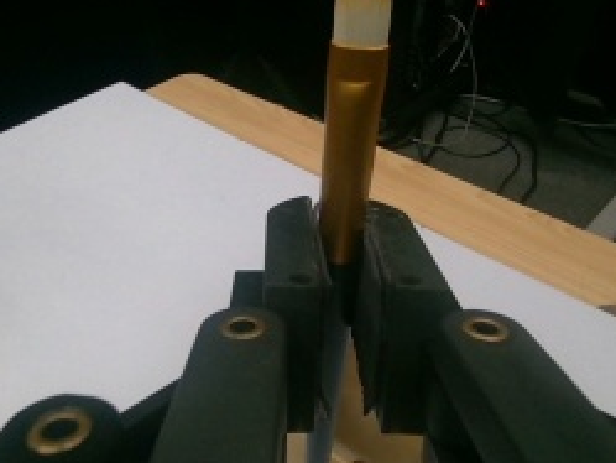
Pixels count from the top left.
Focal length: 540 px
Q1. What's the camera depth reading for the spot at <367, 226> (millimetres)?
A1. Approximately 99 millimetres.

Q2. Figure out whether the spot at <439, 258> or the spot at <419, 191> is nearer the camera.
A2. The spot at <439, 258>, by the look of it.

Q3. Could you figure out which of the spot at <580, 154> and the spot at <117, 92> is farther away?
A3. That would be the spot at <580, 154>.

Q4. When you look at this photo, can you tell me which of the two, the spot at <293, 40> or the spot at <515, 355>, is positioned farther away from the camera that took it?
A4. My answer is the spot at <293, 40>.

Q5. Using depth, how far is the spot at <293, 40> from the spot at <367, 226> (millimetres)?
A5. About 1521 millimetres.

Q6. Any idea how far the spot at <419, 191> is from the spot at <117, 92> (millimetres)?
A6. roughly 350 millimetres

